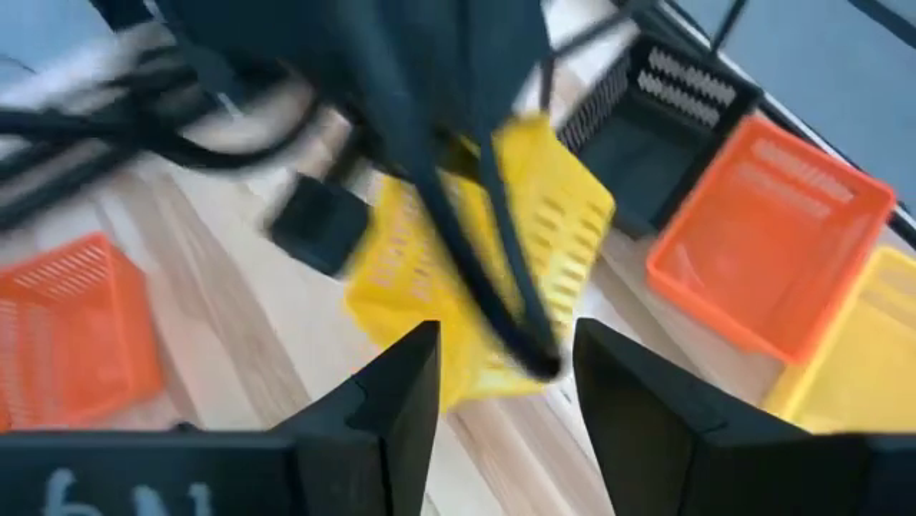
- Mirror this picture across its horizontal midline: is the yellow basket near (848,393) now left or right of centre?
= right
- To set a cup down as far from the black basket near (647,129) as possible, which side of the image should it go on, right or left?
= left
